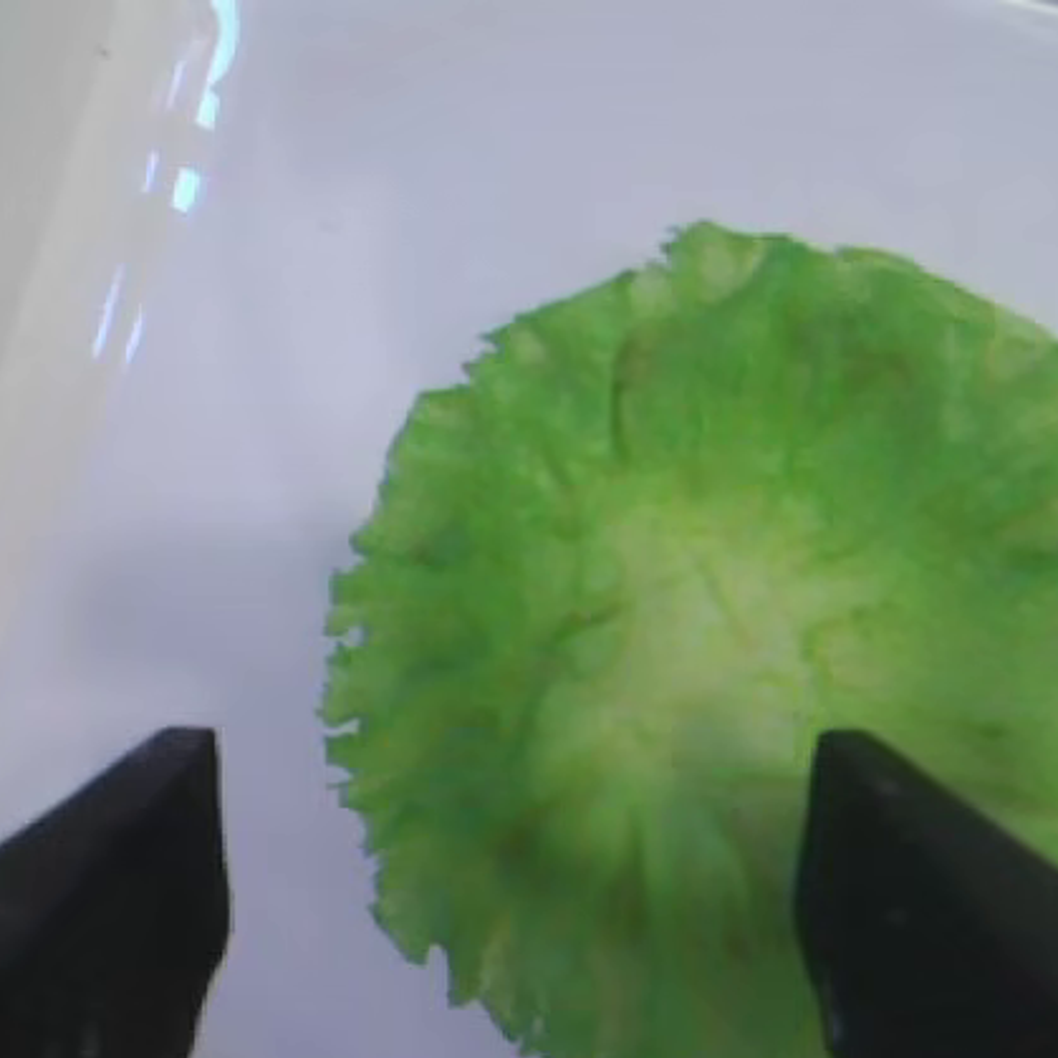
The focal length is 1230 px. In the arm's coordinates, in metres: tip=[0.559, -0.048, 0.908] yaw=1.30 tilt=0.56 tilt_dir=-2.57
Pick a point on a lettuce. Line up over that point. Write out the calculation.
Lettuce: at (763, 632)
Where the gripper would land: (666, 745)
Gap right in the picture: about 0.012 m
Gap up in the picture: about 0.016 m
Picture right, in the arm's axes = (cos(yaw), sin(yaw)) = (cos(1.30), sin(1.30)) = (0.267, 0.964)
Picture up, in the arm's axes = (-sin(yaw), cos(yaw)) = (-0.964, 0.267)
Move = gap right * picture right + gap up * picture up = 0.012 * (0.267, 0.964) + 0.016 * (-0.964, 0.267) = (-0.012, 0.016) m
Target = tip + move = (0.559, -0.048) + (-0.012, 0.016) = (0.547, -0.032) m
Length of the move = sqrt((-0.012)^2 + 0.016^2) = 0.02000 m
Already lined up (within 0.02 m)? 0.02000 >= 0.02, so no
